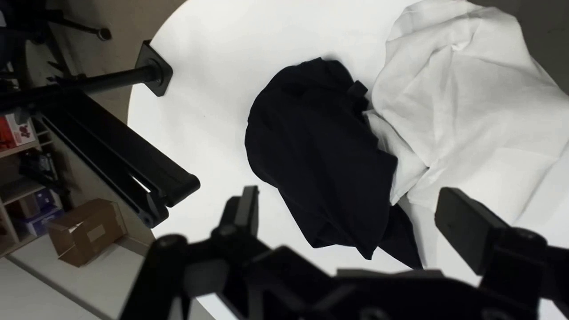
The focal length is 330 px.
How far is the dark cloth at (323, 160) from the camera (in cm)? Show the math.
Physical span ≈ 31.2 cm
Endpoints: (283, 69), (366, 259)
Apparent span = √((366 - 283)² + (259 - 69)²) = 207 px
Distance from the camera = focal length × physical span / apparent span = 330 × 31.2 / 207 = 49.7 cm
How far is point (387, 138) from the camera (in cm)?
41.9
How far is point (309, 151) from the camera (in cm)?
45.9
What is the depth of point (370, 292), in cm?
8.5
